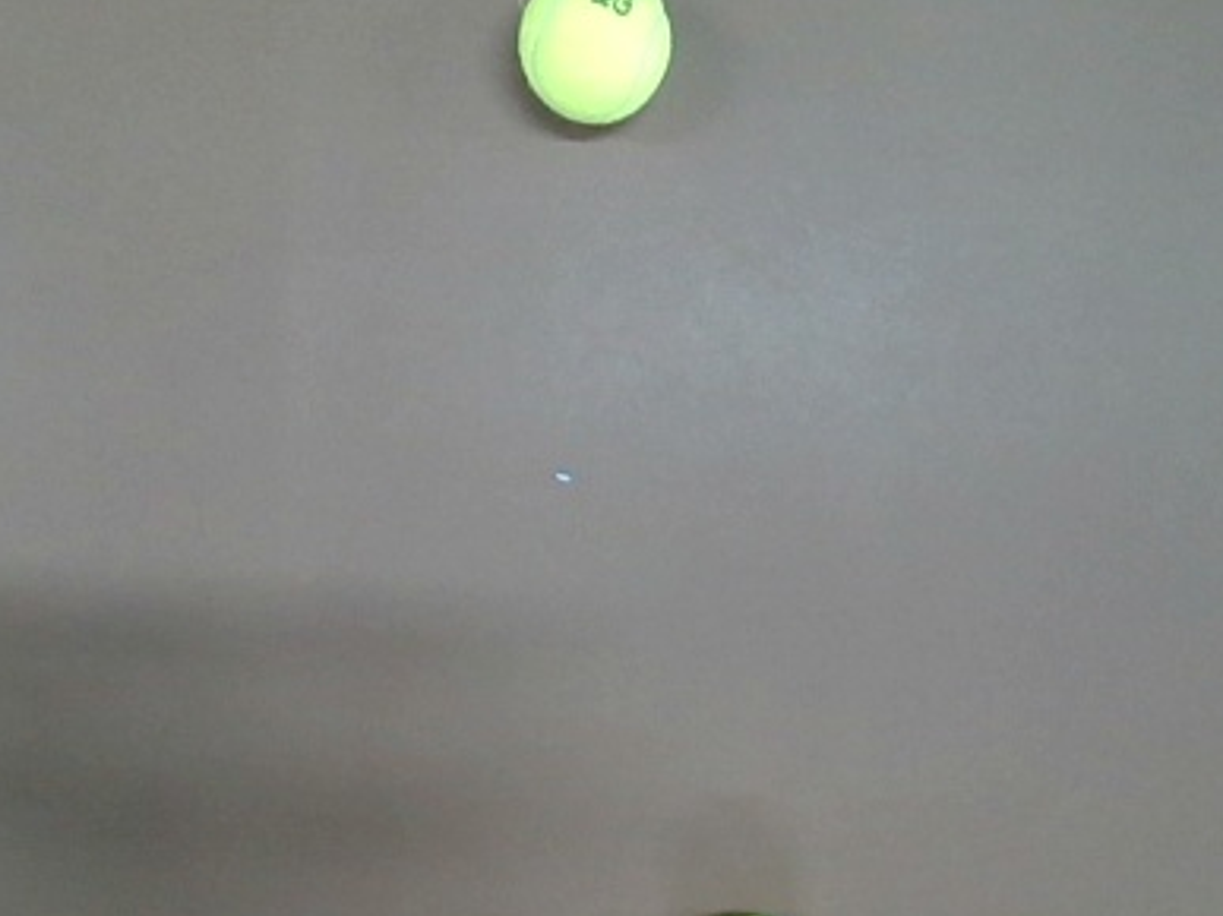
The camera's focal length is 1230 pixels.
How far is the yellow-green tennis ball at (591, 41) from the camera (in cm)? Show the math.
True size ≈ 6.6 cm
Edge pixels: (519, 41), (668, 41)
Size in pixels = 668 - 519 = 149 px
Distance from the camera = focal length × true size / size in pixels = 1230 × 6.6 / 149 = 54.5 cm
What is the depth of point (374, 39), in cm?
58.3
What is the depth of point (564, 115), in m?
0.589
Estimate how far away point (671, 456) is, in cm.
61.5
